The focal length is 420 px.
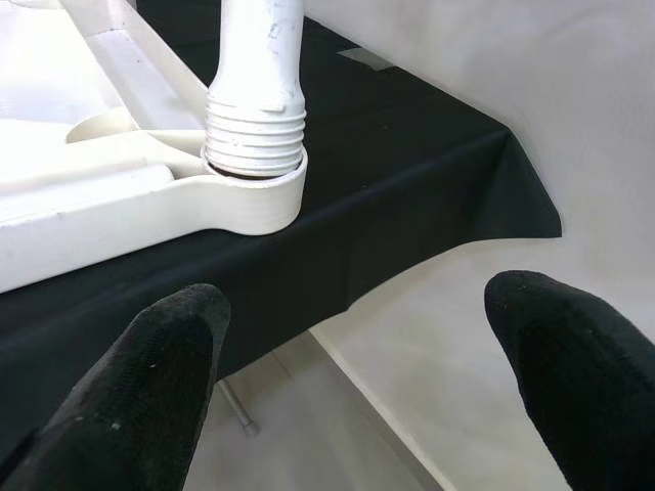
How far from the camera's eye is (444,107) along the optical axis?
0.401 m

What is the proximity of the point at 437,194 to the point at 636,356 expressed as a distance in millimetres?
289

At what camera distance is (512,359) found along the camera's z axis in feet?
0.294

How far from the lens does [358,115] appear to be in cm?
37.1

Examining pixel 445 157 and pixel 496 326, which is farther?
pixel 445 157

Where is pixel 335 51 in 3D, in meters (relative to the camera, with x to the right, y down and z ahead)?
(0.002, -0.228, 0.487)

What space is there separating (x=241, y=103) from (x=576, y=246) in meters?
0.330

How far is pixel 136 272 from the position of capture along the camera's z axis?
0.211 metres

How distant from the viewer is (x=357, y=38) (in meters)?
0.502

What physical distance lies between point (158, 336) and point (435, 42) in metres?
0.428

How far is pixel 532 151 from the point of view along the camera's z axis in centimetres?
38.2

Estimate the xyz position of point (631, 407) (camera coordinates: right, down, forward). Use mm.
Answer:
(43, 23, 60)

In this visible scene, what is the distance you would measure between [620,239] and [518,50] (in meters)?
0.183

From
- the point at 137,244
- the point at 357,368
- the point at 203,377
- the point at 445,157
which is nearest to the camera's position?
the point at 203,377

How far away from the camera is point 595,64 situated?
31.7 cm

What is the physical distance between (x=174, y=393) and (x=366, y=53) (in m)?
0.495

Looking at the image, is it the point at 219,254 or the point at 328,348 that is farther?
the point at 328,348

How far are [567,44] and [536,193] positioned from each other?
0.408ft

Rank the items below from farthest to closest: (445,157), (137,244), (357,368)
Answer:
1. (357,368)
2. (445,157)
3. (137,244)

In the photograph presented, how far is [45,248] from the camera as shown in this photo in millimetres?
193

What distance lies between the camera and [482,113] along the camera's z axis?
1.315 feet

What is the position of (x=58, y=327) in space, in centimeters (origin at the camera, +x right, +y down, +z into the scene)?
(-12.6, 3.8, 18.9)

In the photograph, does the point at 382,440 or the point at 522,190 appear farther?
the point at 382,440
